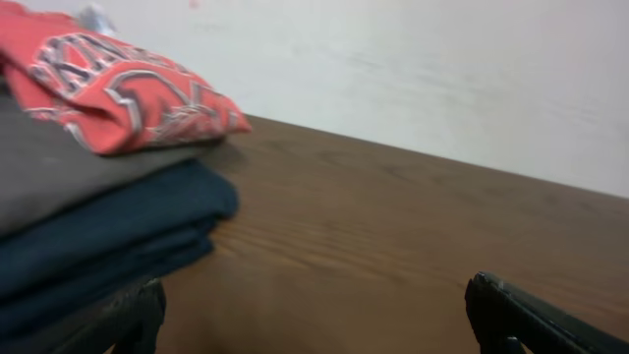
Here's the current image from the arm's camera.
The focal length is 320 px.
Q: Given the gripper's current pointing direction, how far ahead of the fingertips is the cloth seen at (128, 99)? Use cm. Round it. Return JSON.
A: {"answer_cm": 17}
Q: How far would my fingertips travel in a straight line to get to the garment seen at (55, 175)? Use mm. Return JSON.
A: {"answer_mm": 206}
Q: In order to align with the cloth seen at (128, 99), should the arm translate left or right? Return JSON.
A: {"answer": "left"}
